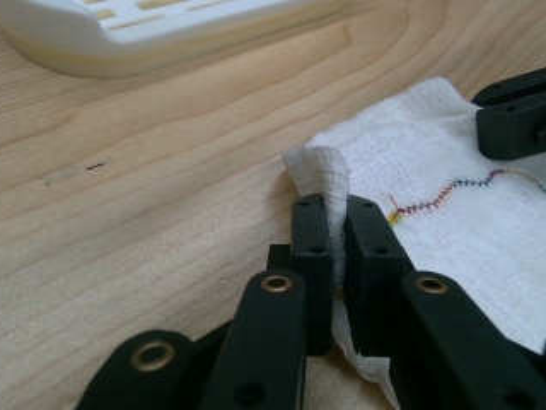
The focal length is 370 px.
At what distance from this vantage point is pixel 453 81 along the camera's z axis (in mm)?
178

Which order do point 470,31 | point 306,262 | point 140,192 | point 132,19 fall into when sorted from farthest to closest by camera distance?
point 470,31 > point 132,19 > point 140,192 > point 306,262

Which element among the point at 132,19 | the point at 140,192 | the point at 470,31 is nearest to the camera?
the point at 140,192

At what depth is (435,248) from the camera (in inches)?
3.99

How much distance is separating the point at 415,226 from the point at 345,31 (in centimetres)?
12.0

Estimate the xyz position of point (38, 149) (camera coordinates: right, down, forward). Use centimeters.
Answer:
(-7.0, -1.7, 11.5)

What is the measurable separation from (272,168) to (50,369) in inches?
3.23

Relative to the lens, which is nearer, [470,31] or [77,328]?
[77,328]

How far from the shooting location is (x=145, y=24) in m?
0.13

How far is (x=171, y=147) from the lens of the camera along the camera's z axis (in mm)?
125

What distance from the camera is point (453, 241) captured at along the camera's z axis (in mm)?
105

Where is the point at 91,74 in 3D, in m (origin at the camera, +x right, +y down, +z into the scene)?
(-0.063, -0.045, 0.132)

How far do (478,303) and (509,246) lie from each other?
0.091ft

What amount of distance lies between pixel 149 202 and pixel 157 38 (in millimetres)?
61

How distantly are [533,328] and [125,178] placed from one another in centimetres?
12.3

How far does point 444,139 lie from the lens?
13.5 cm

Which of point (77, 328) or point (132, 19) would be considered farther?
point (132, 19)

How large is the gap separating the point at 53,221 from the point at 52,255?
0.40 inches

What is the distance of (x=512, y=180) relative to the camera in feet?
0.44

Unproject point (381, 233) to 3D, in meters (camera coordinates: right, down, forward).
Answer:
(0.024, 0.006, 0.080)

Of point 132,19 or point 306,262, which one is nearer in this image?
point 306,262

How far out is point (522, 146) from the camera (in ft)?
0.44

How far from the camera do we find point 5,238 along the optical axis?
10.0cm
